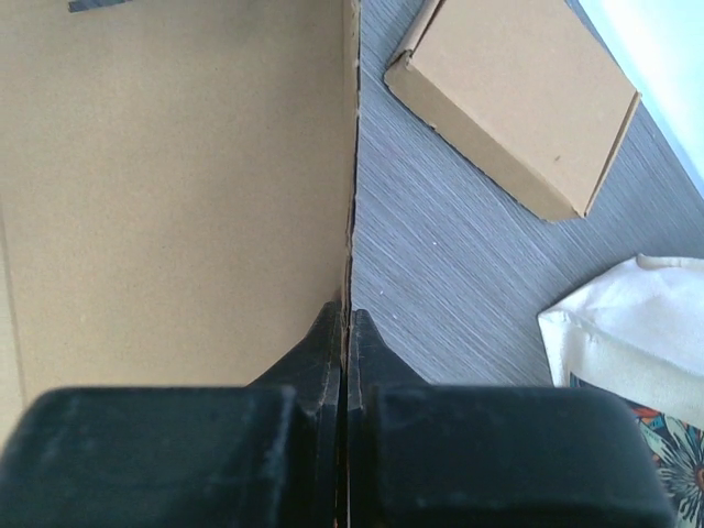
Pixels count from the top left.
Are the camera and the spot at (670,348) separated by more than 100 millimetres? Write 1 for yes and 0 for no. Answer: 1
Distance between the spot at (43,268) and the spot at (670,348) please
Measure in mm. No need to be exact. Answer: About 399 millimetres.
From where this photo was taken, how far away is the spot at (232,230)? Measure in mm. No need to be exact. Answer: About 245 millimetres.
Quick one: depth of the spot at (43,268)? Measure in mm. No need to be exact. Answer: About 221 millimetres.
